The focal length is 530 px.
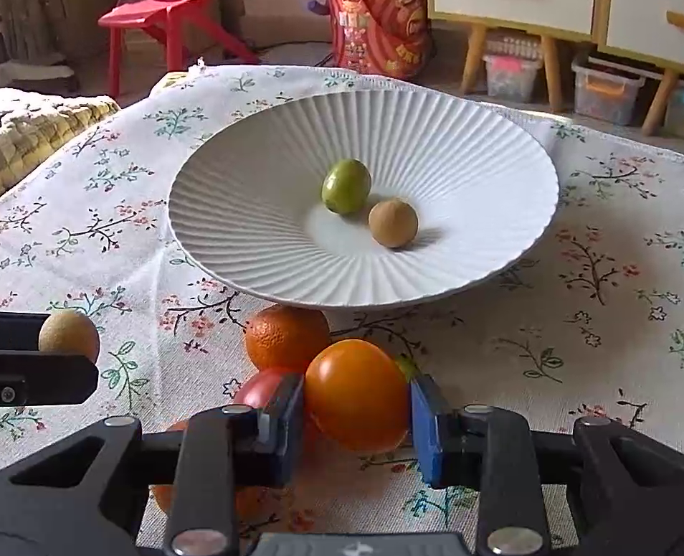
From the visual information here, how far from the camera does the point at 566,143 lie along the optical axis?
36.0 centimetres

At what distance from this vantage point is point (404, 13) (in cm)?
115.7

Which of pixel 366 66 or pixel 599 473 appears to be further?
pixel 366 66

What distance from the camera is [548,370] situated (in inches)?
8.61

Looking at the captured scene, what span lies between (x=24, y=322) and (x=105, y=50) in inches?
77.52

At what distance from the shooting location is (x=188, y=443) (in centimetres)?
8.2

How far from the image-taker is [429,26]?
47.96 inches

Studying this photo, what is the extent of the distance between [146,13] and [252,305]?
122.4 centimetres

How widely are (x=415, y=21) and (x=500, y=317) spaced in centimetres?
114.0

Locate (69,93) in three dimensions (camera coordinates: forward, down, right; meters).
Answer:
(1.529, -0.602, -0.906)

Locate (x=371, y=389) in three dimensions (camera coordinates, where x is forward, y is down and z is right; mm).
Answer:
(138, 29, 8)

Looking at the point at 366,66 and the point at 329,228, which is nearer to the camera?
the point at 329,228

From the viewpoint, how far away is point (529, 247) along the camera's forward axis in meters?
0.22

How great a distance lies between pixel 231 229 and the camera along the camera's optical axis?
273 mm

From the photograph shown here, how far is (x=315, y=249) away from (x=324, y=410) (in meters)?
0.15

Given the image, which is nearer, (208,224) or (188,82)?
(208,224)

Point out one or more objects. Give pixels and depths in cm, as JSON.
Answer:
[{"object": "yellowish-brown fruit", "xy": [69, 336], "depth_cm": 16.9}, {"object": "white ribbed plate", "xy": [232, 234], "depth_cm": 27.0}, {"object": "brown fruit", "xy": [393, 223], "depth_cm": 27.2}, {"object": "red bin", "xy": [379, 4], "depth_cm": 113.5}, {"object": "green fruit", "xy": [345, 186], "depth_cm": 29.8}, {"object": "orange tomato", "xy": [358, 394], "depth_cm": 13.8}]

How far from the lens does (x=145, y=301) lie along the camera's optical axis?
0.880 feet
